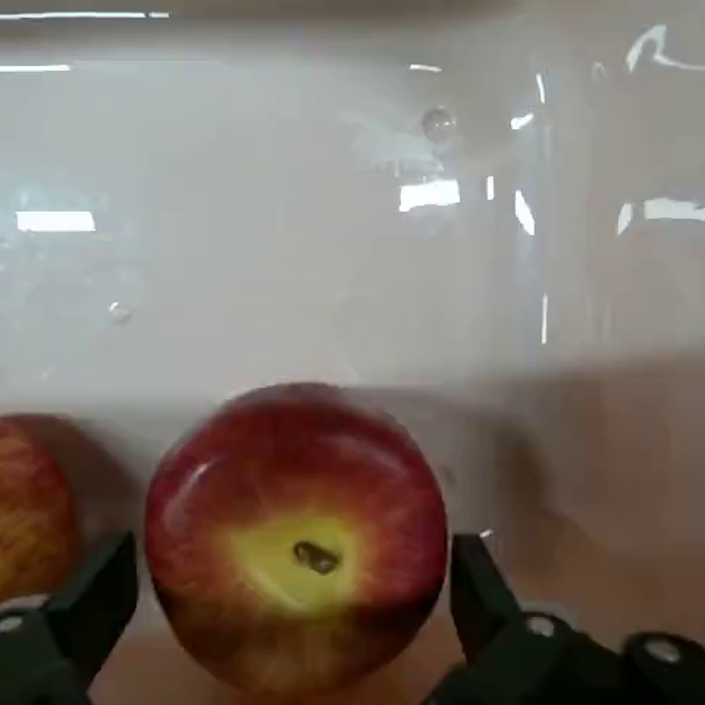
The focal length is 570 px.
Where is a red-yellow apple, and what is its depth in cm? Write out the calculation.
Pixel: (297, 539)
Endpoints: (236, 398), (356, 677)
Size in pixels = √((356 - 236)² + (677 - 398)²) = 304 px
True size ≈ 6.5 cm
Distance = focal length · true size / size in pixels = 570 · 6.5 / 304 = 12.2 cm
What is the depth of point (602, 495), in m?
0.188
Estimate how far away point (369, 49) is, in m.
0.176
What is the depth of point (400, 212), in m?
0.181
